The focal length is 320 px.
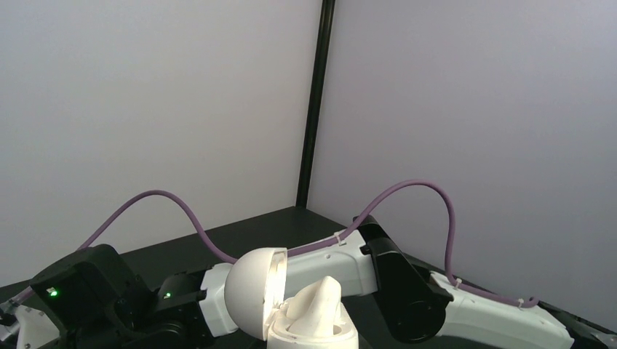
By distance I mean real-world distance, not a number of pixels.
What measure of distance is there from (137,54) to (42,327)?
1.628 feet

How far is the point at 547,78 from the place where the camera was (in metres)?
0.659

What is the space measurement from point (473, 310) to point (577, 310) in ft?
1.735

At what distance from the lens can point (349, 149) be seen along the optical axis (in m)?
0.986

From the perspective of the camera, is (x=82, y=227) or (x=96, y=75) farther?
(x=82, y=227)

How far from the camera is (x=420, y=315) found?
12.60 inches

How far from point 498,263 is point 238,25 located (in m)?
0.854

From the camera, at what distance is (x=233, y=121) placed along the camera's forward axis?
0.834 meters

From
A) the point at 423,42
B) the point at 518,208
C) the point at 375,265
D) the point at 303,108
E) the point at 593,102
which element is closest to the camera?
the point at 375,265

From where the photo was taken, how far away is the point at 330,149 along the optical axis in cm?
103.4

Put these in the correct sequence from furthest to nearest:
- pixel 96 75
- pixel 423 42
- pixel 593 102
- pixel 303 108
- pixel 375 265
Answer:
pixel 303 108
pixel 423 42
pixel 593 102
pixel 96 75
pixel 375 265

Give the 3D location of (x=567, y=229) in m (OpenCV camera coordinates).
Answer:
(0.549, 0.112, 0.669)

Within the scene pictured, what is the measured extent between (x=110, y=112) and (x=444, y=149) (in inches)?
29.86

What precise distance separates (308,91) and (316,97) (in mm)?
30

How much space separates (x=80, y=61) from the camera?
1.809 ft

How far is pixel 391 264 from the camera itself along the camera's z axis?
30.2 centimetres

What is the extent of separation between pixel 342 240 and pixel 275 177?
27.34 inches

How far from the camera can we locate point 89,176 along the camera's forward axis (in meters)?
0.613

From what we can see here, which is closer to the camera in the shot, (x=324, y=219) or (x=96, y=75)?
(x=96, y=75)

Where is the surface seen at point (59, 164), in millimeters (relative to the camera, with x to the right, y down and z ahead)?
(-458, -23, 570)

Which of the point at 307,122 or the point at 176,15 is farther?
the point at 307,122

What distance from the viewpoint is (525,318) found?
0.371m

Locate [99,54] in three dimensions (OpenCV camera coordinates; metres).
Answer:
(-0.386, -0.223, 0.570)
